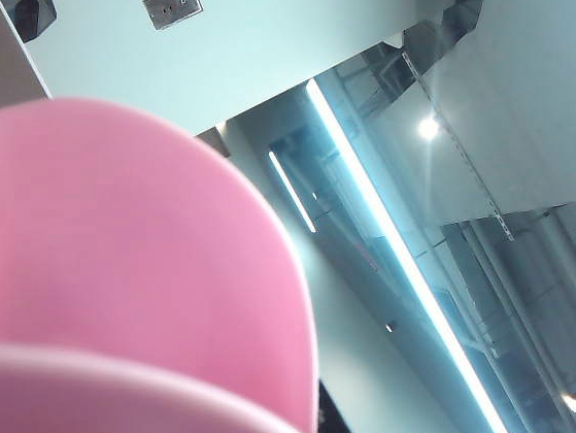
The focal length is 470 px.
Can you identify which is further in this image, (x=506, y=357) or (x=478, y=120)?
(x=506, y=357)

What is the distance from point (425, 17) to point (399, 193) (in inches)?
70.57

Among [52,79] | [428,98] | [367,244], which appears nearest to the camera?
[52,79]

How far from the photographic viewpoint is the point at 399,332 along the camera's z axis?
4796 millimetres

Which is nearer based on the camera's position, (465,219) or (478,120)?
(478,120)

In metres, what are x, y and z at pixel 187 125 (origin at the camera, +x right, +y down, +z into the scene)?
(-0.457, -0.413, 2.118)

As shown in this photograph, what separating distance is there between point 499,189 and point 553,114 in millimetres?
692

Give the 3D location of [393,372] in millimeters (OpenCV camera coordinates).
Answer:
(1018, 1514, 4567)

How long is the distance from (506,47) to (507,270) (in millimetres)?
1700

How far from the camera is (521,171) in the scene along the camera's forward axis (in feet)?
8.637

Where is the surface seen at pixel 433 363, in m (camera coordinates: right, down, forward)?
(1.404, 1.420, 4.562)

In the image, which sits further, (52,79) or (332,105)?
(332,105)

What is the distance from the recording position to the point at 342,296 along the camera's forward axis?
5.108 metres

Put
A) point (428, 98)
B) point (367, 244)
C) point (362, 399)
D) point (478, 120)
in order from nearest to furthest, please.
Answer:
point (478, 120) → point (428, 98) → point (362, 399) → point (367, 244)

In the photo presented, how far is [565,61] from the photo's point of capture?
6.790 ft

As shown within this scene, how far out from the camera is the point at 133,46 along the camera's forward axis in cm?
184.3

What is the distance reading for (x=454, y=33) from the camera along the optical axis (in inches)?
104.53

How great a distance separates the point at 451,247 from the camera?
374.8 cm

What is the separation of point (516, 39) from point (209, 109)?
1.507 metres

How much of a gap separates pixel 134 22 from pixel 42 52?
1.150 feet

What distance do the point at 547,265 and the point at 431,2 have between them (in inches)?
74.70

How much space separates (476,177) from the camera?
9.892 ft

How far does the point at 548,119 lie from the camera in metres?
2.304
